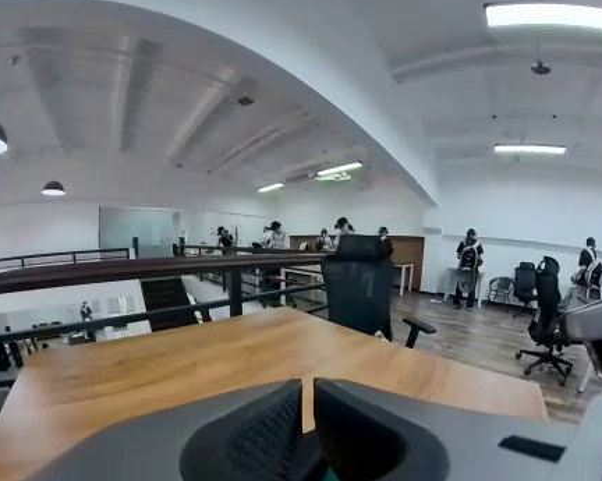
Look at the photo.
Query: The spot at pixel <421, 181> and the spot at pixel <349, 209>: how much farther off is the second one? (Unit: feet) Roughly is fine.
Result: The extra depth of the spot at pixel <349, 209> over the spot at pixel <421, 181> is 8 ft.
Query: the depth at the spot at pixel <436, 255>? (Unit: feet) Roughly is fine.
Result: Relative to the camera, the spot at pixel <436, 255> sits at a depth of 14 ft.
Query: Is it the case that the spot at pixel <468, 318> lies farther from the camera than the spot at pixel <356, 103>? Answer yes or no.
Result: yes
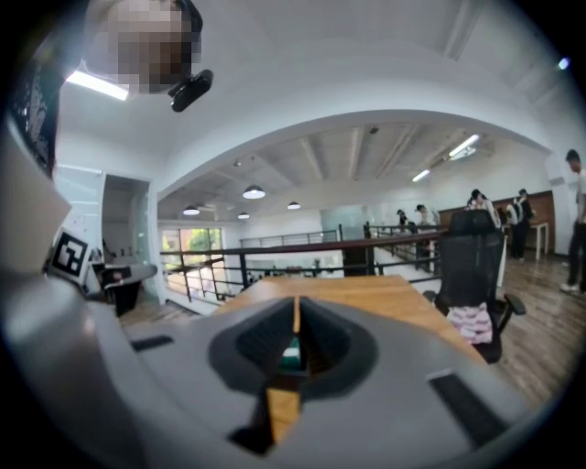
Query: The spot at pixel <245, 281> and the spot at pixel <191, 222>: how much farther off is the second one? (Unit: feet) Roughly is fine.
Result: The extra depth of the spot at pixel <191, 222> over the spot at pixel <245, 281> is 12 ft.
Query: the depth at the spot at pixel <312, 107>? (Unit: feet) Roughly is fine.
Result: Relative to the camera, the spot at pixel <312, 107> sits at a depth of 4 ft.
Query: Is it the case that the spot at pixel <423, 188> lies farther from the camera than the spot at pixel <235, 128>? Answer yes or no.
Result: yes
